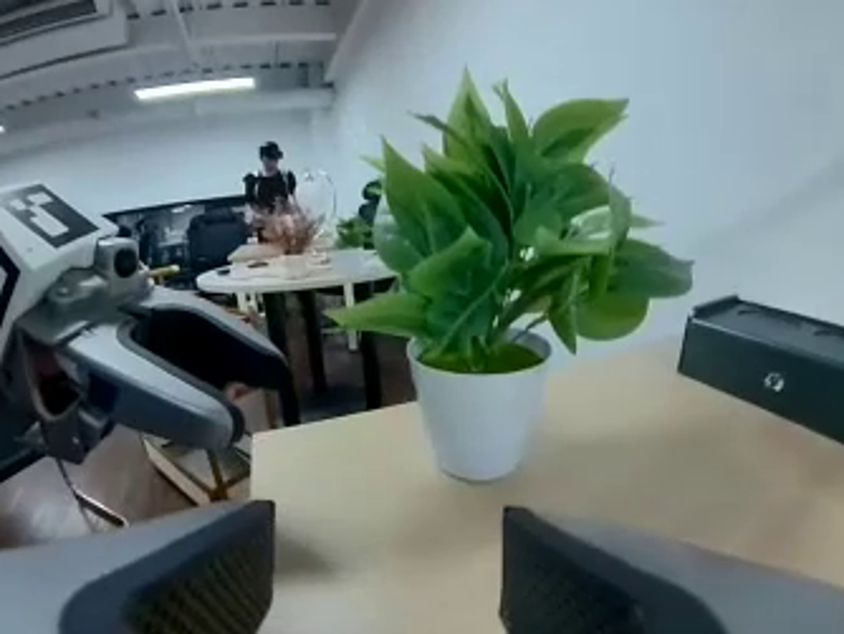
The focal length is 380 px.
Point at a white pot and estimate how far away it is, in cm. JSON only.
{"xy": [481, 407], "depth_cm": 23.2}
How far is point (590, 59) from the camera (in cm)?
85.0
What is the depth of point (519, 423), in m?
0.243
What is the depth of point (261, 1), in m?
2.409
